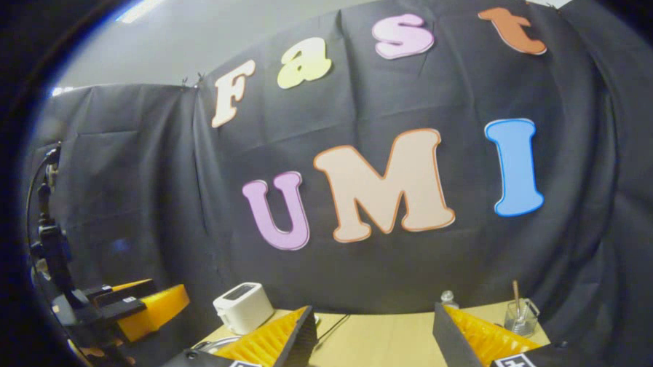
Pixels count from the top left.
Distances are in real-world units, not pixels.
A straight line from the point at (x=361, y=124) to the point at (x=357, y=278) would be five hundred thirty-three millimetres long.
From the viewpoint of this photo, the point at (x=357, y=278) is six hundred eighty-six millimetres away.
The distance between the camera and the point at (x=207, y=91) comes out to eight hundred fifty-one millimetres.
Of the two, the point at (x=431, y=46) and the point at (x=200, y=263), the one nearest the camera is the point at (x=431, y=46).
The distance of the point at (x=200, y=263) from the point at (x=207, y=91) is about nine hundred fourteen millimetres.
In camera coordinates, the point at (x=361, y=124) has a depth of six hundred fifteen millimetres.
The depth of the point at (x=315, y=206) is seven hundred four millimetres.
